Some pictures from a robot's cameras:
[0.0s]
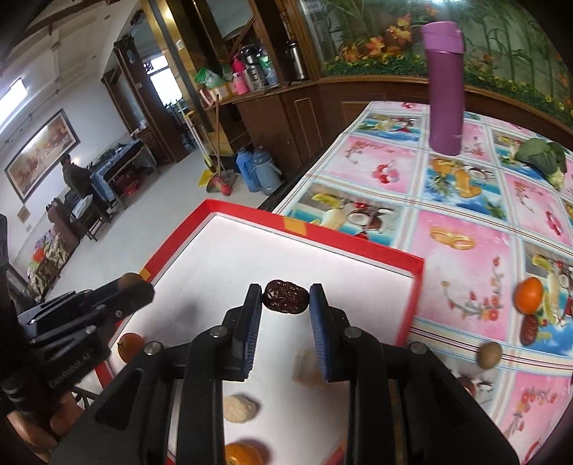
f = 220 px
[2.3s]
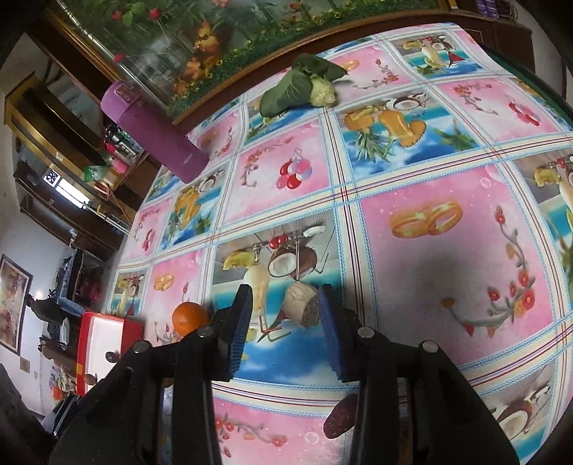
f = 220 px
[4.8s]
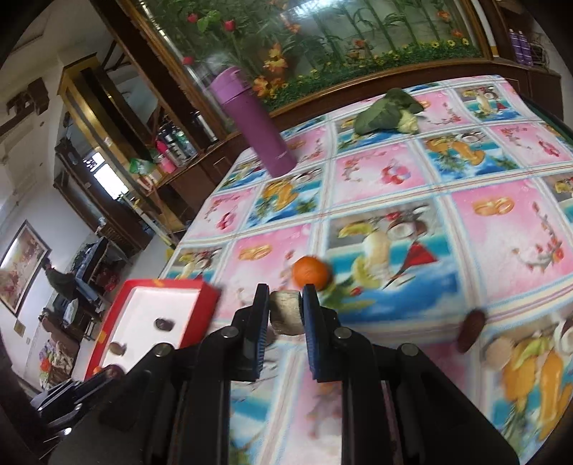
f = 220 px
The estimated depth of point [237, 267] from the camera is 28.6 cm.
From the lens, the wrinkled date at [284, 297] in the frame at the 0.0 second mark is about 11.5 cm away.
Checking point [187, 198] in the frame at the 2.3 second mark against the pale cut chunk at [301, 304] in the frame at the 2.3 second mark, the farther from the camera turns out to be point [187, 198] in the frame at the 2.3 second mark.
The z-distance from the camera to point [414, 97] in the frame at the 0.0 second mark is 83.2 cm.
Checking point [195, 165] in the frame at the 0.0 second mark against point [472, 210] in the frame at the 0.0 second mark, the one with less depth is point [472, 210] in the frame at the 0.0 second mark.
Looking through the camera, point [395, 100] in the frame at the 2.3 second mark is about 19.9 cm away.
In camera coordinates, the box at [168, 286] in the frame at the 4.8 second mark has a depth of 29.9 cm.
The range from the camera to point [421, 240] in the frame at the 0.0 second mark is 19.6 cm.
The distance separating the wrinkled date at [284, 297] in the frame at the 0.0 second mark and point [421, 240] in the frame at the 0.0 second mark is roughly 16.5 cm.
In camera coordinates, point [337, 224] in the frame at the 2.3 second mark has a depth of 16.3 cm.
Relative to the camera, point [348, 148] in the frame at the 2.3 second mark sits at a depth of 19.6 cm.
